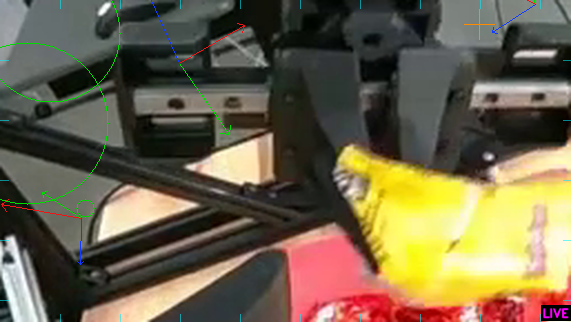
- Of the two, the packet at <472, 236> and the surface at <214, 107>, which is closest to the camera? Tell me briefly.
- That would be the packet at <472, 236>.
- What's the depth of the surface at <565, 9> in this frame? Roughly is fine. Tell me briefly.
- Approximately 239cm.
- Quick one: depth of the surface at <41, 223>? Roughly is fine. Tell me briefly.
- It's about 68cm away.
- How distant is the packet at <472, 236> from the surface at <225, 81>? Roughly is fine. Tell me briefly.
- That's roughly 13cm.
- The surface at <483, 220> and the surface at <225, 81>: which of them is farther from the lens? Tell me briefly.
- That's the surface at <225, 81>.
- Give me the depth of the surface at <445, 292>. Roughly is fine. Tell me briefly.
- Roughly 19cm from the viewpoint.
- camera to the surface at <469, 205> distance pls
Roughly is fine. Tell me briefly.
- I'd say 19cm.
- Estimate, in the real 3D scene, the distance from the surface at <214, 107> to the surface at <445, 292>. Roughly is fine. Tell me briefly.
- That's roughly 13cm.
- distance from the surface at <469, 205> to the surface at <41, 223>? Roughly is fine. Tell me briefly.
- My estimate is 56cm.
